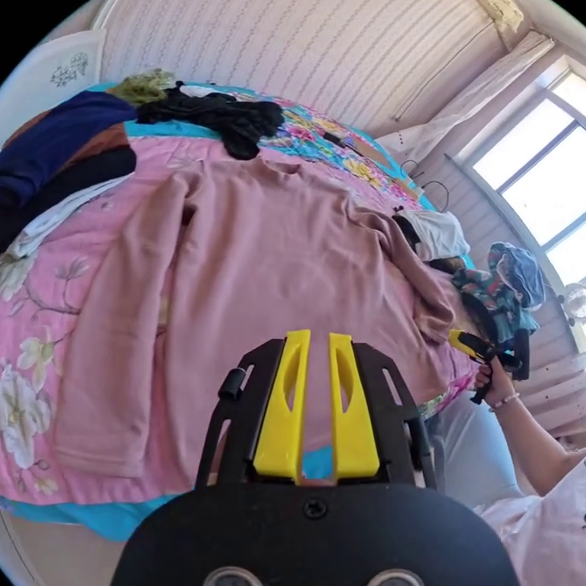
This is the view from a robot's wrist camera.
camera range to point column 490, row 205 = 125.7 centimetres.
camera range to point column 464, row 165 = 146.8 centimetres.
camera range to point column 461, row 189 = 144.0 centimetres.
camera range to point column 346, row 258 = 47.1 centimetres.
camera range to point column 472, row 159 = 140.4 centimetres.
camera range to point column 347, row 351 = 10.2 centimetres.
